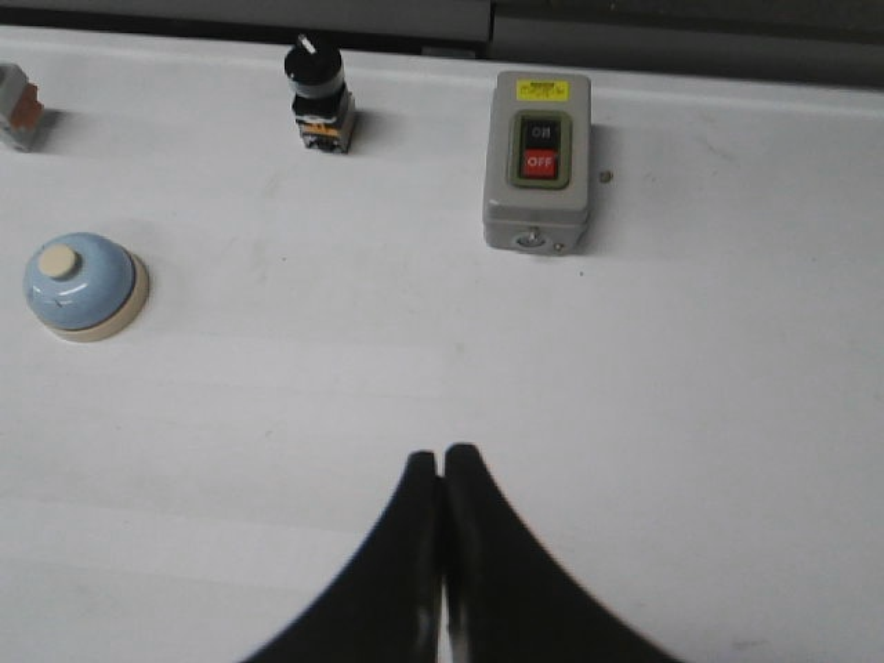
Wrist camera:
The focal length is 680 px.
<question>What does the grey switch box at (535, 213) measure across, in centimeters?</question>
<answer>The true width of the grey switch box at (535, 213) is 5.7 centimeters.</answer>
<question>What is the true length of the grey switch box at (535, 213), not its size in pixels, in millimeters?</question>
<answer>The real-world length of the grey switch box at (535, 213) comes to approximately 108 millimeters.</answer>
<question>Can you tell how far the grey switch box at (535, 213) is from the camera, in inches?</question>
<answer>Relative to the camera, the grey switch box at (535, 213) sits at a depth of 14.9 inches.</answer>
